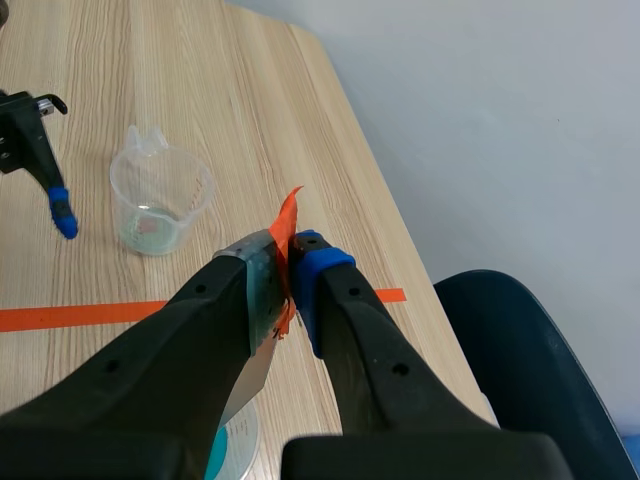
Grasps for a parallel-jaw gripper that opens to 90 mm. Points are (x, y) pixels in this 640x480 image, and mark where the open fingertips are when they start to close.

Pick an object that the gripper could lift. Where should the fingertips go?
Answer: [[91, 223], [140, 202]]

